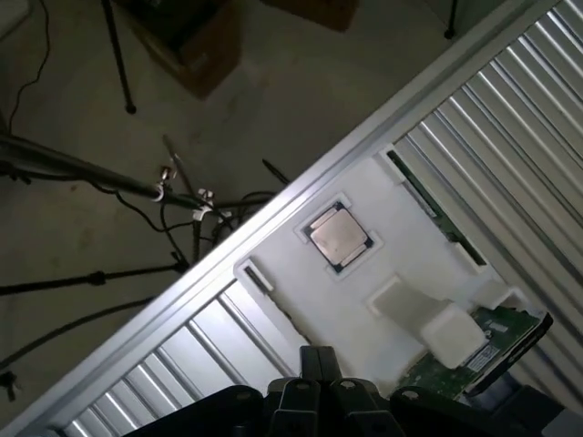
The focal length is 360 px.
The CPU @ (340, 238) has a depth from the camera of 33.0 cm.
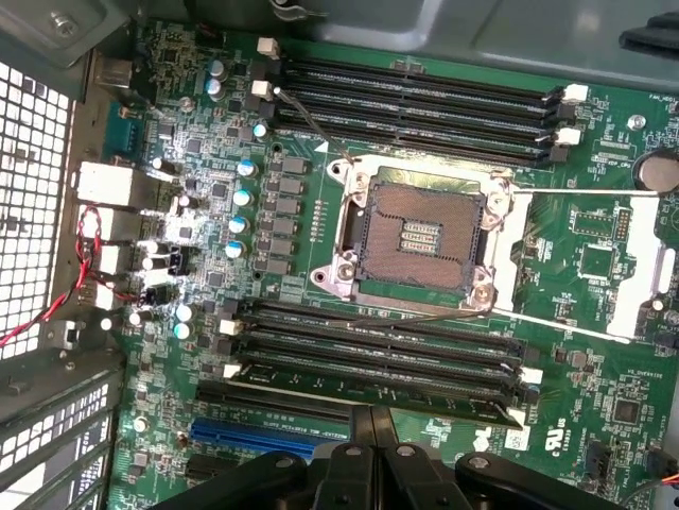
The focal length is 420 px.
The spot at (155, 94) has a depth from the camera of 21.8 cm.
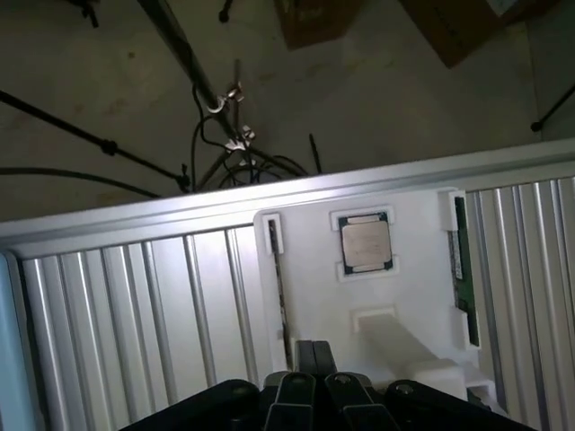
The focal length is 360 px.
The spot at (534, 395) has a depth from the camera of 35.1 cm.
